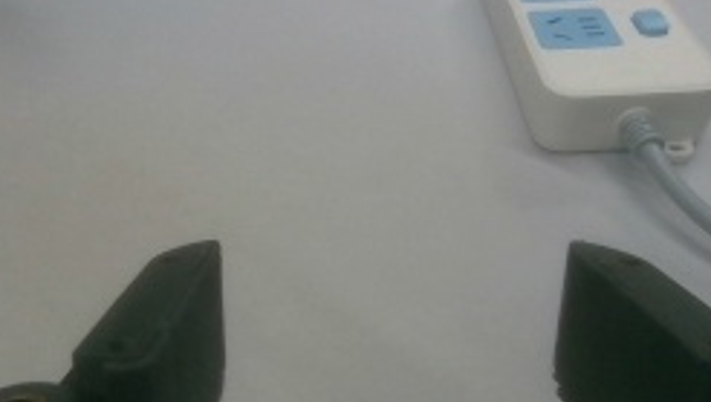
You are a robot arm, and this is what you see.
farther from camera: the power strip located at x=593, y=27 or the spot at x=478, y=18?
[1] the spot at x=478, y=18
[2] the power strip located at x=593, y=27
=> [1]
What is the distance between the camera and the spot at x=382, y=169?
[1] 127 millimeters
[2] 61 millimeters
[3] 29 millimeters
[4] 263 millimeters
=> [4]
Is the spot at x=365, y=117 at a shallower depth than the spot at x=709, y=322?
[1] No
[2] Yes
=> [1]
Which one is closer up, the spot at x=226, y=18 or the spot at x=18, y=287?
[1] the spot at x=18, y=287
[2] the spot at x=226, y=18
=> [1]
